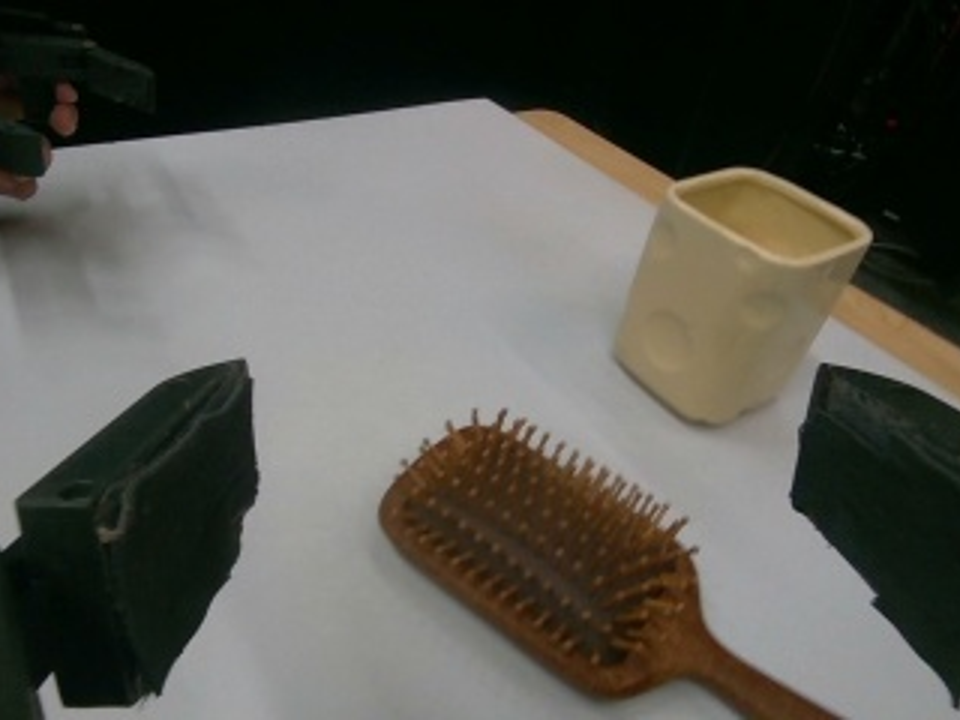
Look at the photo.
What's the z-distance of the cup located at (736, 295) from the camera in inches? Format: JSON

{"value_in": 11.7}

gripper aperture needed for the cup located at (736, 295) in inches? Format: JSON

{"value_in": 3.9}

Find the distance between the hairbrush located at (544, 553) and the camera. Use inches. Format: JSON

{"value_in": 9.9}

